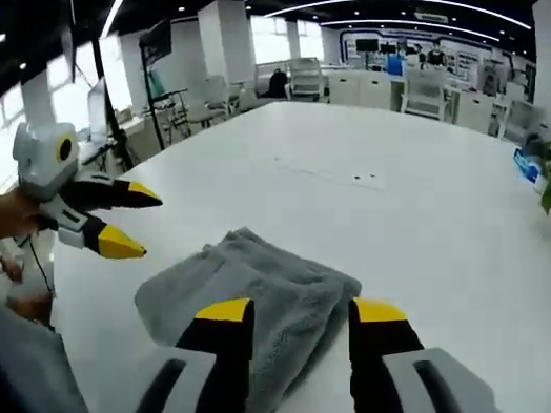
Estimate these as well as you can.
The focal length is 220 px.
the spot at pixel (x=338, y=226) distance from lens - 31.5 centimetres
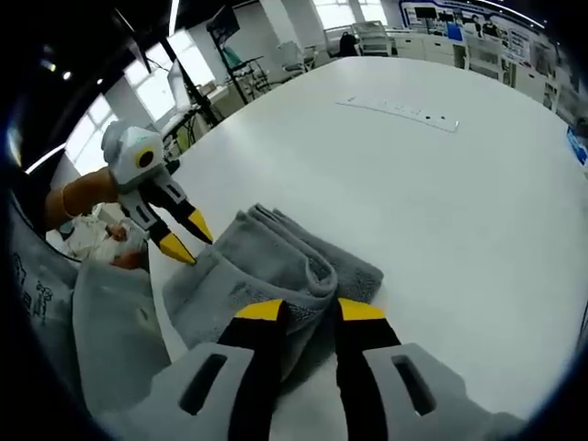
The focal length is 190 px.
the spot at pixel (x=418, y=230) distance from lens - 18.0 centimetres
